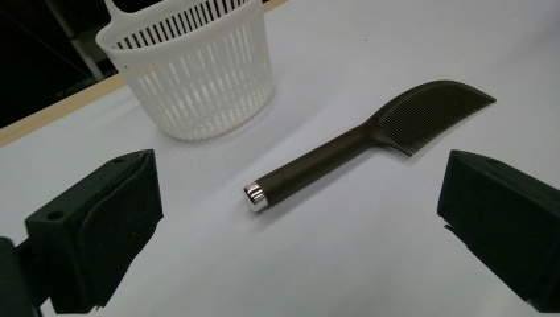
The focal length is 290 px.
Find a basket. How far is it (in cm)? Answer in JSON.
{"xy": [185, 48], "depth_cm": 19.2}
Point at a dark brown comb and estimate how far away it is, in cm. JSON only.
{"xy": [424, 111], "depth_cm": 23.2}
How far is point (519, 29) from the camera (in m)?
0.310
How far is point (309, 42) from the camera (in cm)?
35.8
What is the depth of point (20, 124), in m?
0.375
